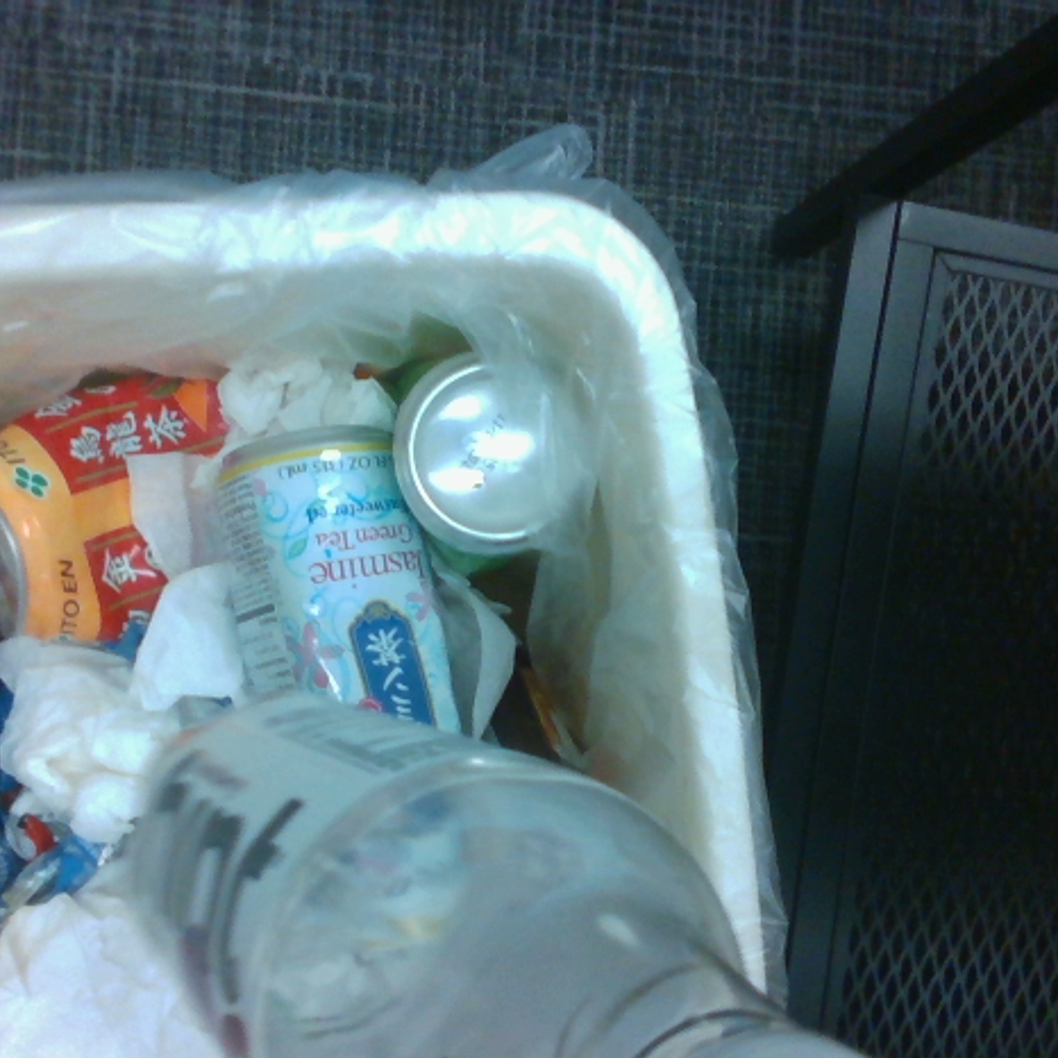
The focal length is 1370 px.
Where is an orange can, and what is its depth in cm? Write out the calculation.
Location: (42, 493)
Endpoints: (69, 393), (142, 616)
Span in the image = √((142 − 69)² + (616 − 393)²) = 235 px
Actual span ≈ 7.1 cm
Depth = focal length × actual span ÷ span in the image = 1370 × 7.1 ÷ 235 = 41.4 cm
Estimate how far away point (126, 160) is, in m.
0.724
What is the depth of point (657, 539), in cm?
35.2
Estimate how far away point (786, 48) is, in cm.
76.5
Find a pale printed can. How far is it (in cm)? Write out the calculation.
Location: (339, 623)
Endpoints: (234, 605), (429, 572)
Span in the image = √((429 − 234)² + (605 − 572)²) = 198 px
Actual span ≈ 5.9 cm
Depth = focal length × actual span ÷ span in the image = 1370 × 5.9 ÷ 198 = 40.8 cm
